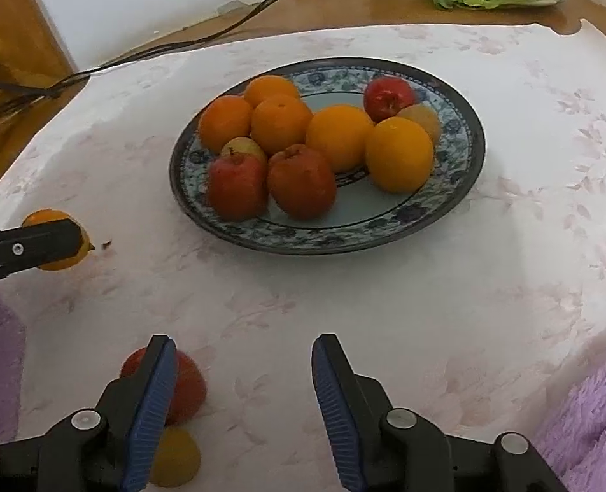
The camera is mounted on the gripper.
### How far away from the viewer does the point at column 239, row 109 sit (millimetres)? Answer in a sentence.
The point at column 239, row 109 sits 210 millimetres from the camera.

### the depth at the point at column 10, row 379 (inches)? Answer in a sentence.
From the lens, the point at column 10, row 379 is about 5.8 inches away.

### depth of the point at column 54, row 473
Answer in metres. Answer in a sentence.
The camera is separated from the point at column 54, row 473 by 0.052 metres.

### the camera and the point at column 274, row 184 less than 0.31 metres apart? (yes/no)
Yes

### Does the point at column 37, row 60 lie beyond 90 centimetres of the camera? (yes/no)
No

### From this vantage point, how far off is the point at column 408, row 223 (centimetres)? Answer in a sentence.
Relative to the camera, the point at column 408, row 223 sits at a depth of 16.5 centimetres.

